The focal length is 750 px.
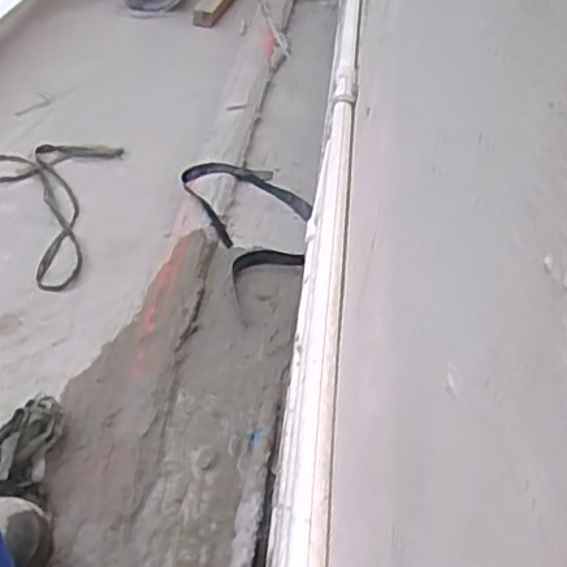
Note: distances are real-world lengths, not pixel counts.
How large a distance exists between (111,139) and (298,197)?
349mm

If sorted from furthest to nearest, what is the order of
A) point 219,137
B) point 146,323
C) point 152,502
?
1. point 219,137
2. point 146,323
3. point 152,502

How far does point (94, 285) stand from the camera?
1.025 m

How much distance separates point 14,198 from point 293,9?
93.3 cm

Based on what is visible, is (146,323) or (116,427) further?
(146,323)

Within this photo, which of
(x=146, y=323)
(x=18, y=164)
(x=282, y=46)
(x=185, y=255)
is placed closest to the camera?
(x=146, y=323)

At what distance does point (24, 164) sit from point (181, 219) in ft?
0.944

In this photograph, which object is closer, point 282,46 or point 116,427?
point 116,427

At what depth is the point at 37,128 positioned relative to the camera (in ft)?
4.409

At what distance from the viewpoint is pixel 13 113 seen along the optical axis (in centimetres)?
136.3

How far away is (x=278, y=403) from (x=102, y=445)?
0.210 meters

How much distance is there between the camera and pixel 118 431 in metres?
0.842

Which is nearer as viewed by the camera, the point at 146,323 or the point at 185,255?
the point at 146,323

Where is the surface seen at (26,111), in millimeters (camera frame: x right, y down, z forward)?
(-475, -319, 1367)

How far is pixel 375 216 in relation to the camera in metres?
0.851

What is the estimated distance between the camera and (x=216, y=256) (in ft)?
3.579

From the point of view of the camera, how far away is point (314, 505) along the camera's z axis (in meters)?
0.494

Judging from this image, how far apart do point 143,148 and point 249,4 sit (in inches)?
23.58

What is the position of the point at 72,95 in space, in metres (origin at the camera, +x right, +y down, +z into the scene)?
(-0.413, -0.368, 1.450)

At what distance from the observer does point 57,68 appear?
153.1cm

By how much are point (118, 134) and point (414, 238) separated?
2.271 ft

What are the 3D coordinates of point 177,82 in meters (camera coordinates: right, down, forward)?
(-0.211, -0.400, 1.483)

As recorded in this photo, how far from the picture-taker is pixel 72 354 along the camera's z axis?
3.035ft
